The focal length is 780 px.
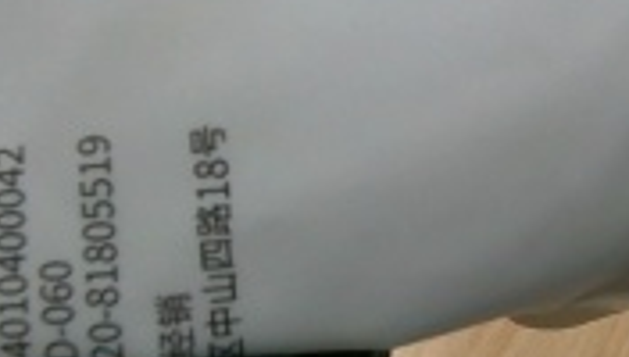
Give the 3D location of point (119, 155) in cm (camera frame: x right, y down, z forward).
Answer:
(-1.5, -0.2, 6.4)

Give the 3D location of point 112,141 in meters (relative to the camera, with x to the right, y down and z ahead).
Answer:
(-0.015, -0.003, 0.064)

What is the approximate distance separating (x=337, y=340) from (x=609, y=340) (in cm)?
17.8

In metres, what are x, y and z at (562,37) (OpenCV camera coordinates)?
(0.020, -0.011, 0.059)

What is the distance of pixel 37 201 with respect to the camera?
6.5 cm

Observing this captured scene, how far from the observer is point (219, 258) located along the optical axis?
0.07 meters

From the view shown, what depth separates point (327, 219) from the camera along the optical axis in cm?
6.4

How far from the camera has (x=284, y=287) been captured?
0.217 ft

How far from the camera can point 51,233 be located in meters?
0.07

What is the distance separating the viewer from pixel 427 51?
2.36 inches

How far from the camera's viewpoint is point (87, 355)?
6.8 centimetres

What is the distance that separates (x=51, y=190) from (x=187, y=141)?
0.037 ft

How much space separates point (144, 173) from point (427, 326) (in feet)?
0.09

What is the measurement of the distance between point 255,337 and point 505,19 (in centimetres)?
3.4

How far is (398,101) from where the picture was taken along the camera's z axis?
6.1 centimetres

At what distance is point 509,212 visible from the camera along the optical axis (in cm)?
6.5
